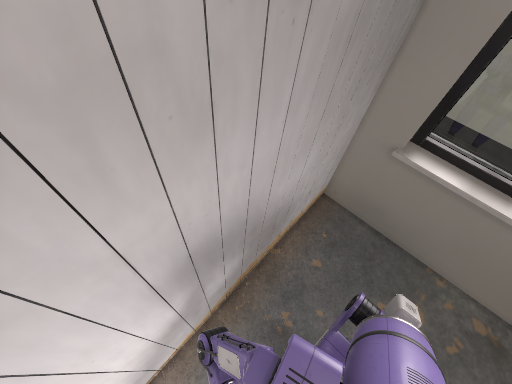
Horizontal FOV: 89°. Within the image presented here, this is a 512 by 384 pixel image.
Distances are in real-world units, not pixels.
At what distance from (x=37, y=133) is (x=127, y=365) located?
84.0 centimetres

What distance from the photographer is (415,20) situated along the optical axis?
938 mm

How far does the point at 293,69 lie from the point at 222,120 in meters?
0.185

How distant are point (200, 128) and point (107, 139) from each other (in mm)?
137

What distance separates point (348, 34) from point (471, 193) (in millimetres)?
997

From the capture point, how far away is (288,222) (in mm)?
1483

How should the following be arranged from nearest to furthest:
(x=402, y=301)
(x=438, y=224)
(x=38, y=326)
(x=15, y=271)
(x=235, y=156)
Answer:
(x=15, y=271)
(x=38, y=326)
(x=235, y=156)
(x=402, y=301)
(x=438, y=224)

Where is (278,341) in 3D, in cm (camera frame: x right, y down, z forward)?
(11.4, 75.9, 132.8)

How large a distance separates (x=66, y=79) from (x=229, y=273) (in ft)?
3.277

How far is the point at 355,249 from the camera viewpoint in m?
1.642

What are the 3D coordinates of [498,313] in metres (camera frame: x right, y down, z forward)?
(1.364, 0.683, 1.471)

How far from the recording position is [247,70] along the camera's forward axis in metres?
0.389

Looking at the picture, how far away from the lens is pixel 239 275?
4.302 ft

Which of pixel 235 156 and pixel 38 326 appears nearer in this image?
pixel 38 326

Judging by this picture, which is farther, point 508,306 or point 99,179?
point 508,306

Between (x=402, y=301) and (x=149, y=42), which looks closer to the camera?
(x=149, y=42)

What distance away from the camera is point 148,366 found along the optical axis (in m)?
1.003

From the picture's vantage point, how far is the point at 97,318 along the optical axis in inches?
19.19

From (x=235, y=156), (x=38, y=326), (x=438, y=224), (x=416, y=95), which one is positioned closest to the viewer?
(x=38, y=326)

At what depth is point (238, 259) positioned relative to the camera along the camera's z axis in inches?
42.65

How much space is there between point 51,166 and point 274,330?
1.363 metres

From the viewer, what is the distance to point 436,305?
148.9 centimetres

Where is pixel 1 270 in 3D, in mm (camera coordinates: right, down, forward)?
(-267, 82, 275)
